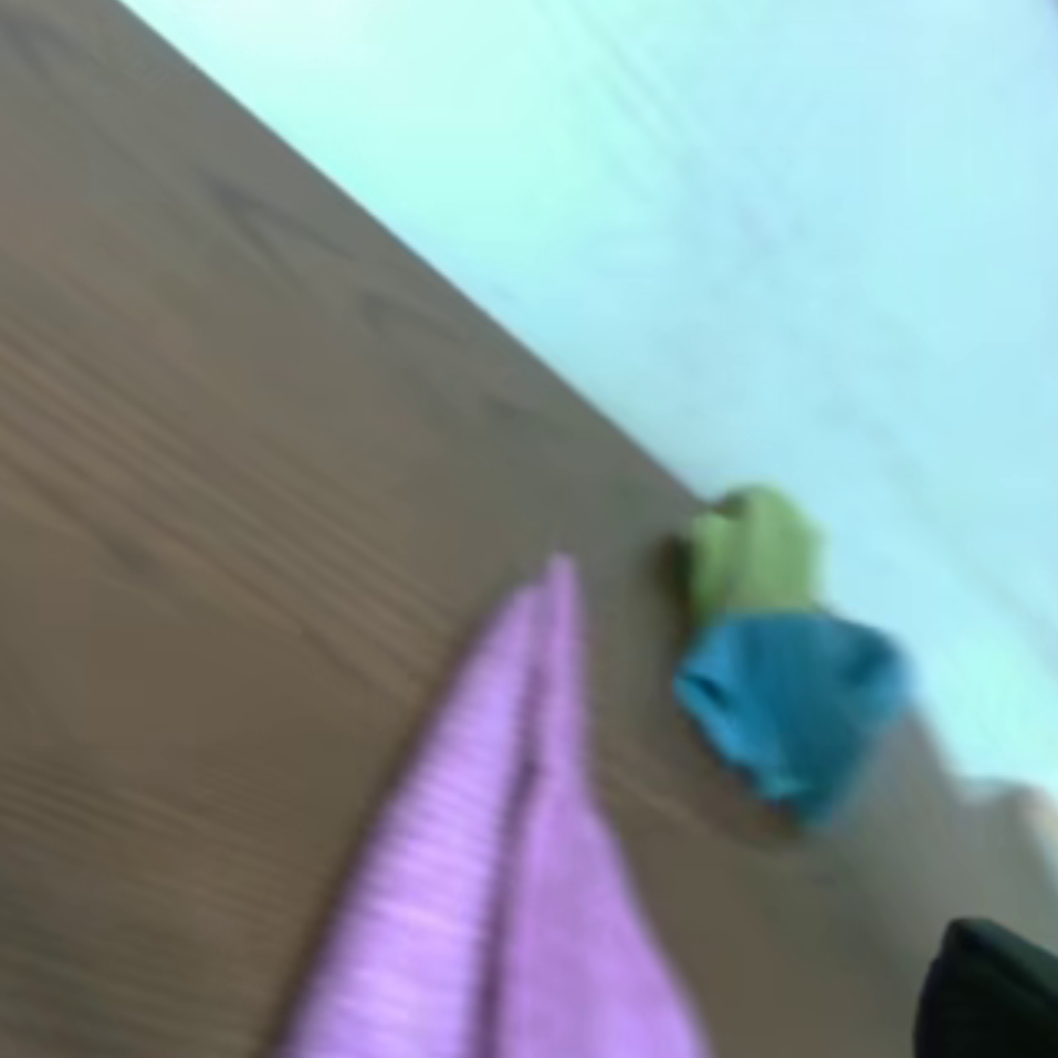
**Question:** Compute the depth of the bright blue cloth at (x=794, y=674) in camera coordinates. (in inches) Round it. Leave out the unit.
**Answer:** 25

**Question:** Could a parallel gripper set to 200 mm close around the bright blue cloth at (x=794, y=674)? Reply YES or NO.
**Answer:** YES

